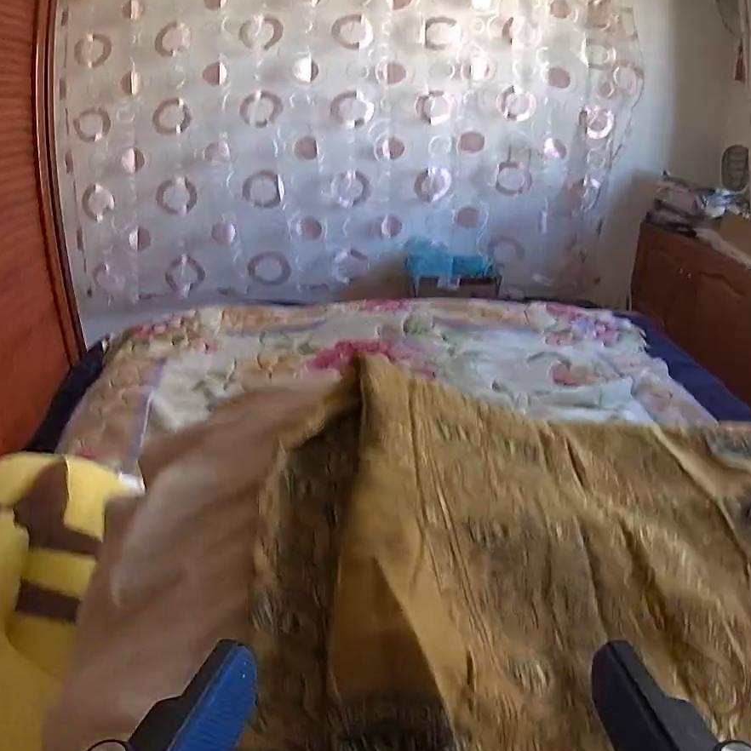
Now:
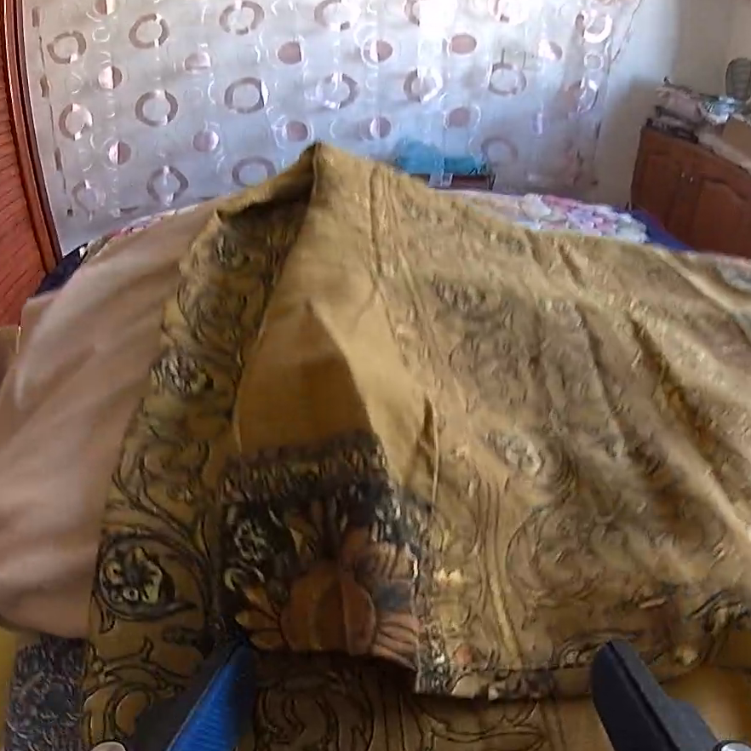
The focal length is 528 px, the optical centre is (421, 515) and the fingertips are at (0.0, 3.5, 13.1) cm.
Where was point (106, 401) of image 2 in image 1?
[207, 629]
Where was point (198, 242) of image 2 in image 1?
[271, 480]
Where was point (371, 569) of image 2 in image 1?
out of view
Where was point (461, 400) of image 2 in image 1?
[489, 636]
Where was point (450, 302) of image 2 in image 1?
[480, 542]
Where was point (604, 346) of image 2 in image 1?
[601, 565]
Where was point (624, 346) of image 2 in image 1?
[618, 562]
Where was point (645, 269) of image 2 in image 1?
[642, 455]
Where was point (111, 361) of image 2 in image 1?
[206, 588]
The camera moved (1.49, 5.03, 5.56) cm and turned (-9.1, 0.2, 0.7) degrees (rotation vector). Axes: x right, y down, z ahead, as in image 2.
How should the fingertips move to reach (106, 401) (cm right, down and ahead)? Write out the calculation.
In image 1: (207, 629)
Lens distortion: too large to triangulate
Depth by eye ≈ 14.0 cm
Right of the camera ≈ -9.8 cm
Down from the camera ≈ -3.6 cm
Offset = (right, down, depth) - fingertips = (-9.8, -3.6, 14.0) - (0.0, 3.5, 13.1) = (-9.8, -7.1, 0.9) cm
Would closing now pinch that exact spot? no
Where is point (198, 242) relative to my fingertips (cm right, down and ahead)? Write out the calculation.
In image 1: (271, 480)
Lens distortion: too large to triangulate
Depth by eye ≈ 17.1 cm
Right of the camera ≈ -8.6 cm
Down from the camera ≈ -10.6 cm
Offset = (right, down, depth) - fingertips = (-8.6, -10.6, 17.1) - (0.0, 3.5, 13.1) = (-8.6, -14.1, 4.0) cm
Would closing now pinch that exact spot? no
